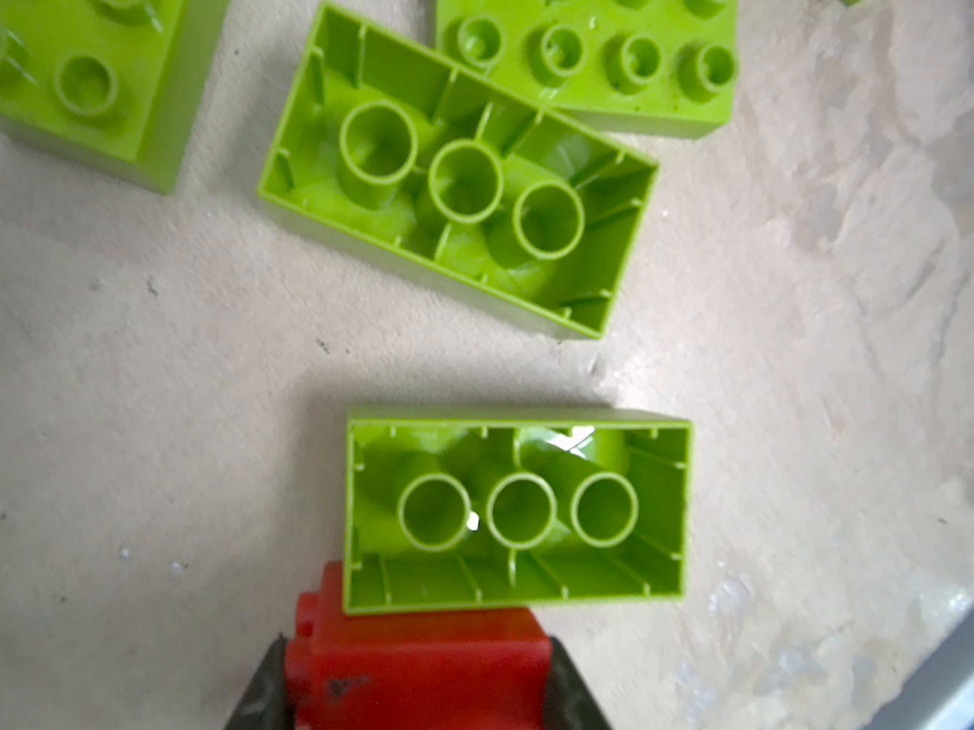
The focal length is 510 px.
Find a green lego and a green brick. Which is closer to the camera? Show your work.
Green lego: at (80, 27), depth ~ 8.0 cm
Green brick: at (598, 24), depth ~ 10.1 cm
Comparison: 8.0 < 10.1
Closer: green lego
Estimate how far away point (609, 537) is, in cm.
9.4
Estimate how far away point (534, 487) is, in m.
0.095
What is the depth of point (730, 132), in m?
0.116
